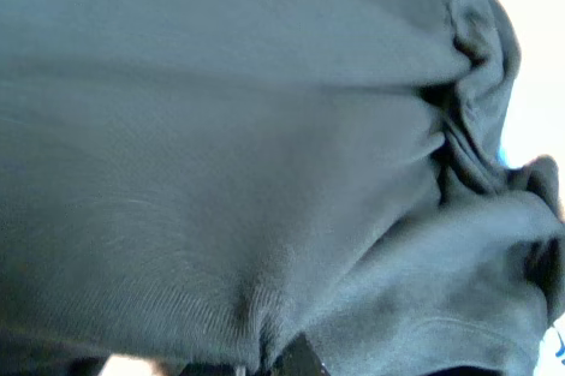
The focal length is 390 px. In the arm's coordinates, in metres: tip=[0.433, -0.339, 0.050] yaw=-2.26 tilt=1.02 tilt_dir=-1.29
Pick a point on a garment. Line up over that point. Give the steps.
Garment: pixel (191, 180)
Where the gripper would land: (132, 304)
Error right in the picture ≈ 0.023 m
Error up in the picture ≈ 0.052 m
Picture right, in the arm's axes = (cos(yaw), sin(yaw)) = (cos(-2.26), sin(-2.26)) = (-0.636, -0.772)
Picture up, in the arm's axes = (-sin(yaw), cos(yaw)) = (0.772, -0.636)
Move = error right × picture right + error up × picture up = 0.023 × (-0.636, -0.772) + 0.052 × (0.772, -0.636) = (0.026, -0.051) m
New position = tip + move = (0.433, -0.339) + (0.026, -0.051) = (0.459, -0.390) m
Distance to move = √(0.026² + (-0.051)²) = 0.057 m
Lined up before the move (within 0.02 m)? 0.057 ≥ 0.02, so no
